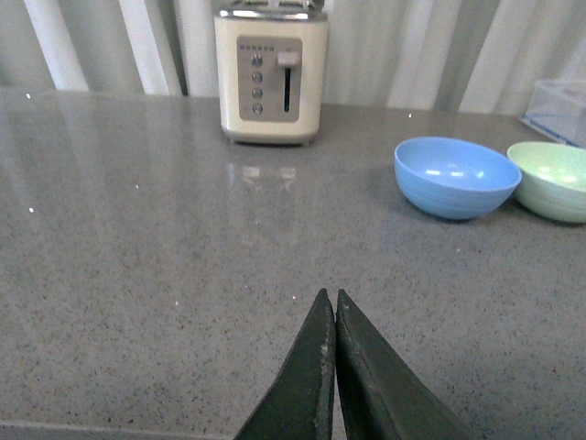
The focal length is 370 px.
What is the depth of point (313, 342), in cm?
7.7
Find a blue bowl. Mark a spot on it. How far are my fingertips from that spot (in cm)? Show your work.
Where the fingertips would meet: pixel (324, 302), depth ≈ 10.2 cm
Blue bowl: pixel (467, 192), depth ≈ 34.6 cm
Forward = object depth - fingertip depth = 34.6 - 10.2 = 24.4 cm
Right of the fingertips ≈ 15.7 cm
Down from the fingertips ≈ -5.3 cm
Total distance = sqrt(forward^2 + right^2 + down^2) = sqrt(24.4^2 + 15.7^2 + (-5.3)^2) = 29.5 cm
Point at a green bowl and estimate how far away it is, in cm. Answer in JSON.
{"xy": [552, 187], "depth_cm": 37.1}
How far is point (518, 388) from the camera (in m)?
0.234
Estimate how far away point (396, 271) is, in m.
0.326
